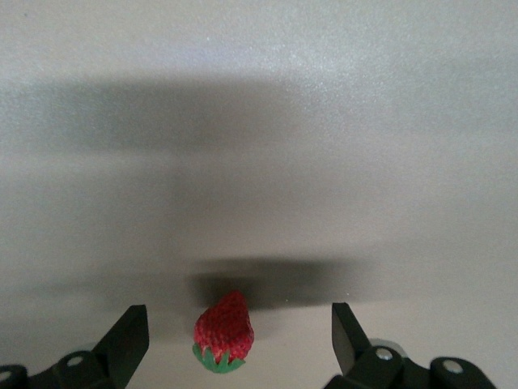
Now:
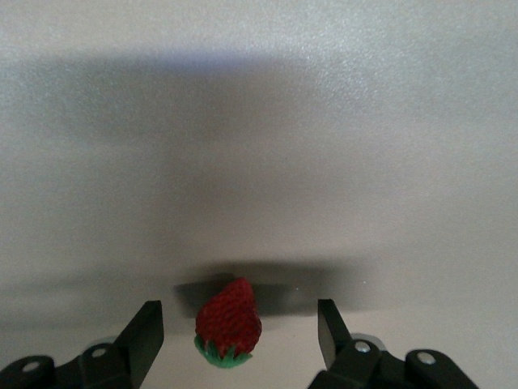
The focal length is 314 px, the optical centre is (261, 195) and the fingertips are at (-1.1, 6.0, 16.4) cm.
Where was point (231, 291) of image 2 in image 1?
[226, 302]
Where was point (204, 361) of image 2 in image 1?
[201, 366]
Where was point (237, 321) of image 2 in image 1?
[231, 330]
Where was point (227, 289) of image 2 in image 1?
[222, 301]
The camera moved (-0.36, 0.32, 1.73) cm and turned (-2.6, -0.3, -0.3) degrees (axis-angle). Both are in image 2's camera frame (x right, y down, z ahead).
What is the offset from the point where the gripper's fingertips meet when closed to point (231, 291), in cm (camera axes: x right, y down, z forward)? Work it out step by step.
Match in image 1: (226, 302)
Lens distortion: small
Without the rotation = (226, 302) rotated by (2.6, 0.3, 0.3) degrees = (228, 286)
Disparity in y = 286 - 291 = -5 px, too small to triangulate
Estimated depth: about 14.7 cm
Right of the camera = (x - centre x) * depth / focal length = (231 - 261) * 14.7 / 314 = -1.4 cm
Down from the camera = (y - centre y) * depth / focal length = (291 - 195) * 14.7 / 314 = 4.5 cm
Offset = (right, down, depth) - fingertips = (-1.4, 4.5, 14.7) - (-1.1, 6.0, 16.4) = (-0.3, -1.5, -1.7) cm
Between the fingers? maybe
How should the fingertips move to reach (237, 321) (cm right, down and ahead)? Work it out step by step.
Match in image 1: (231, 330)
Lens distortion: small
Without the rotation = (231, 330) rotated by (2.6, 0.3, 0.3) degrees = (233, 313)
Disparity in y = 313 - 321 = -8 px, too small to triangulate
Estimated depth: about 13.7 cm
Right of the camera = (x - centre x) * depth / focal length = (237 - 261) * 13.7 / 314 = -1.0 cm
Down from the camera = (y - centre y) * depth / focal length = (321 - 195) * 13.7 / 314 = 5.5 cm
Offset = (right, down, depth) - fingertips = (-1.0, 5.5, 13.7) - (-1.1, 6.0, 16.4) = (0.1, -0.5, -2.7) cm
Between the fingers? maybe
